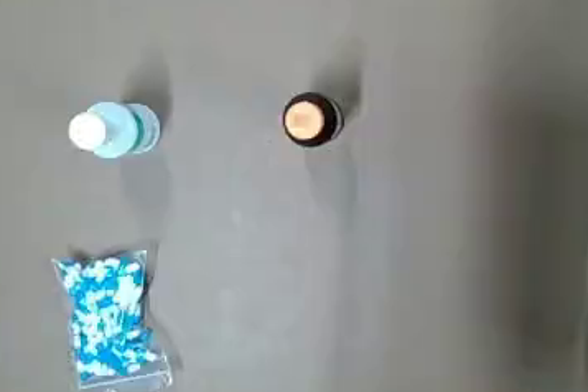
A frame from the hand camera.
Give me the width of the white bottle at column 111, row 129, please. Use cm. The estimated width of the white bottle at column 111, row 129 is 4.5cm.
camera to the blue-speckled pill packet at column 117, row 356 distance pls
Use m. From where the picture was taken, the blue-speckled pill packet at column 117, row 356 is about 0.613m away.
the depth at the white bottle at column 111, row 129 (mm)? In camera coordinates, the white bottle at column 111, row 129 has a depth of 509mm.
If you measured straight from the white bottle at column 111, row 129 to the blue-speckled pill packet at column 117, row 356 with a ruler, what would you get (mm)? The white bottle at column 111, row 129 and the blue-speckled pill packet at column 117, row 356 are 236mm apart.
